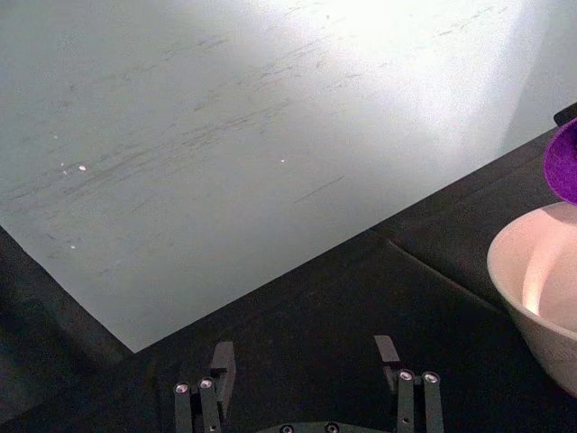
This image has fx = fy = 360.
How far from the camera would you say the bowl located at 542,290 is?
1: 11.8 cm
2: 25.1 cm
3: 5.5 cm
2
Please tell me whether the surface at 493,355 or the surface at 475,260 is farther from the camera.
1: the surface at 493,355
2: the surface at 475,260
2
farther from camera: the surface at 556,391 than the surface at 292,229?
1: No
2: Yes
1
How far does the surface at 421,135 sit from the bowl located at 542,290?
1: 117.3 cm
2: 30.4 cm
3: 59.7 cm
3
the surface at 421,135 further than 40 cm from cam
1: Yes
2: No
1
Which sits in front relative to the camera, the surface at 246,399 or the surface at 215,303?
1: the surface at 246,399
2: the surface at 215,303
1
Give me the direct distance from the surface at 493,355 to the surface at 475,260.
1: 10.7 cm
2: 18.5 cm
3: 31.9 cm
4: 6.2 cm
1
